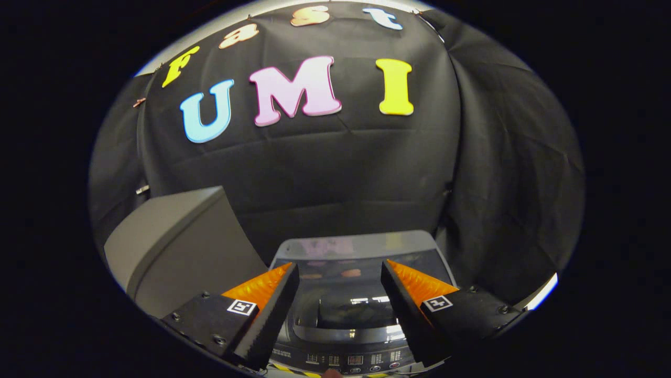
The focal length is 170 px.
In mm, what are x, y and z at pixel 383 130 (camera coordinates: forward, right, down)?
(628, 181, -303)

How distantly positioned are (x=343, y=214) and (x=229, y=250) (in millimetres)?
585

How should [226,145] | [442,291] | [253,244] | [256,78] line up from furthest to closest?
[253,244] > [226,145] > [256,78] > [442,291]

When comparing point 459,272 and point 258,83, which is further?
point 459,272

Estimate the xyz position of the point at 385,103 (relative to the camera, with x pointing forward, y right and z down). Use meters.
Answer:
(0.575, 0.186, -0.423)

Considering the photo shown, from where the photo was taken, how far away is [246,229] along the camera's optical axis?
82.0 cm

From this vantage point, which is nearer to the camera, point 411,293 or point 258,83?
point 411,293

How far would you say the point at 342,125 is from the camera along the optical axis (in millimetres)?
616

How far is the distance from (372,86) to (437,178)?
56.1 cm

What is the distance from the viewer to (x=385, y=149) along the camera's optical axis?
664mm

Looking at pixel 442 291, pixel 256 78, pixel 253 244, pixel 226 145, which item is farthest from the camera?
pixel 253 244

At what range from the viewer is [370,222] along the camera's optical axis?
82.4 cm

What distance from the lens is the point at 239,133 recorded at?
599 mm

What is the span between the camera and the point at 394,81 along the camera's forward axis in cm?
52.2

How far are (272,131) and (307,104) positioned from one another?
0.185m

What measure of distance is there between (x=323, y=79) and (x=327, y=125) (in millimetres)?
229

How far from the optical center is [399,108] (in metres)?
0.582

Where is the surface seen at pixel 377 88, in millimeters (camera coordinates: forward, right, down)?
(545, 155, -489)

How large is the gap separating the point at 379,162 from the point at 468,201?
1.589 ft

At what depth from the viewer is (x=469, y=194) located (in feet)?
2.078

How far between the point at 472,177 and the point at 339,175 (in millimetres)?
614

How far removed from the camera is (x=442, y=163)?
69.3 cm

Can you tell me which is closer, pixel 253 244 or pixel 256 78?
pixel 256 78
